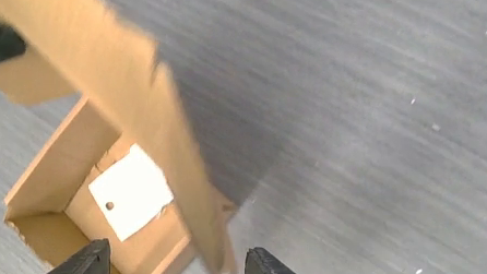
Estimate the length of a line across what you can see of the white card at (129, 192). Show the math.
True size: about 5.3 cm
Opposite edges: (107, 168), (152, 218)
Apparent size = sqrt((152 - 107)^2 + (218 - 168)^2) = 67 px
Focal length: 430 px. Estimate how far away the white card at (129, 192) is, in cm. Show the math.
Depth = focal length * true size / apparent size = 430 * 5.3 / 67 = 34.0 cm
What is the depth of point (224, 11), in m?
0.309
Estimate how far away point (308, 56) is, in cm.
28.9
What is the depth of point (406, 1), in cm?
27.1
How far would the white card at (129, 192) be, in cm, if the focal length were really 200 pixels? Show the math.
Depth = focal length * true size / apparent size = 200 * 5.3 / 67 = 15.8 cm
